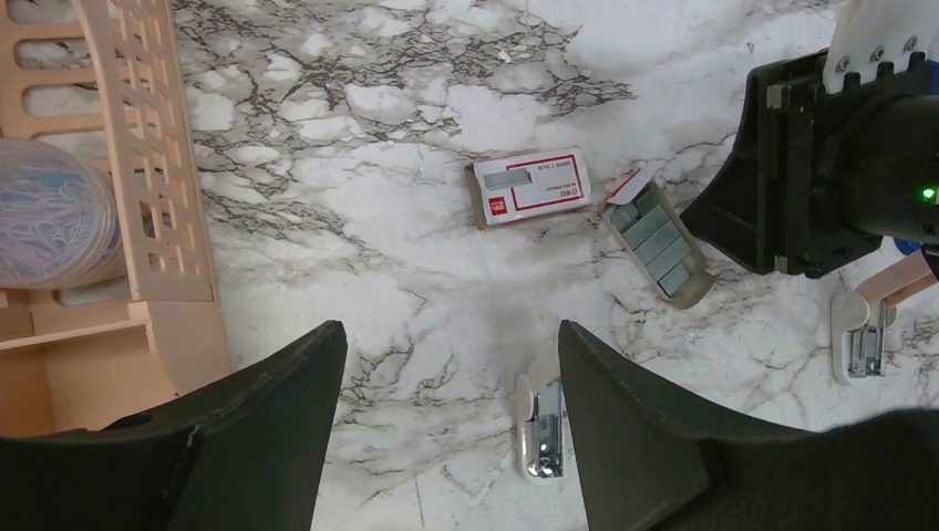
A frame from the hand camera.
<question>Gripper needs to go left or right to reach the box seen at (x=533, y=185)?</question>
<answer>Right for the box seen at (x=533, y=185).</answer>
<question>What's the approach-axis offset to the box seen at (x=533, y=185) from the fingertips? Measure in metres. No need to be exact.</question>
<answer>0.14 m forward.</answer>
